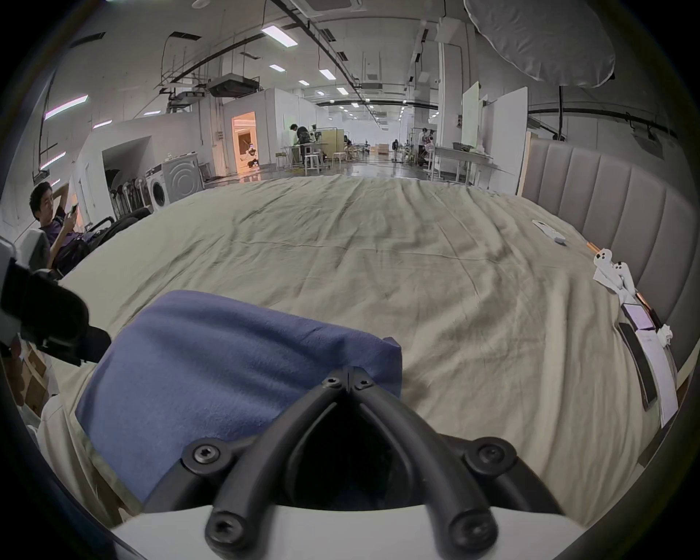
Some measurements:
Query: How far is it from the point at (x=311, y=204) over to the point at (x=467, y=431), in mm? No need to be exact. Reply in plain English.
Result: The point at (x=311, y=204) and the point at (x=467, y=431) sit about 508 millimeters from each other.
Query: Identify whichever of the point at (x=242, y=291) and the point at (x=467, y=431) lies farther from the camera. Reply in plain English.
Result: Depth comparison of the point at (x=242, y=291) and the point at (x=467, y=431): the farther is the point at (x=242, y=291).
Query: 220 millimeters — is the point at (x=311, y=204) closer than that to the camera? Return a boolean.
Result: false
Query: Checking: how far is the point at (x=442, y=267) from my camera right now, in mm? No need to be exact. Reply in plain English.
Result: The point at (x=442, y=267) lies at roughly 254 millimeters from the camera.
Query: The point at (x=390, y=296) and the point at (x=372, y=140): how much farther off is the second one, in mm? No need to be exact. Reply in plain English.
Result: Subtracting the depth of the point at (x=390, y=296) from that of the point at (x=372, y=140) gives 5597 millimeters.
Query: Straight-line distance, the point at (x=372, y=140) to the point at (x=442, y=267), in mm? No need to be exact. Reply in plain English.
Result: A string stretched from the point at (x=372, y=140) to the point at (x=442, y=267) would measure 7231 millimeters.
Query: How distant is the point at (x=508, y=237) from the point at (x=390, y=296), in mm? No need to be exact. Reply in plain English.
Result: The straight-line distance between the point at (x=390, y=296) and the point at (x=508, y=237) is 335 millimeters.
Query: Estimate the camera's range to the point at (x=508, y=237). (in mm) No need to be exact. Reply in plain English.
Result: Judging by eye, the point at (x=508, y=237) is 344 millimeters from the camera.
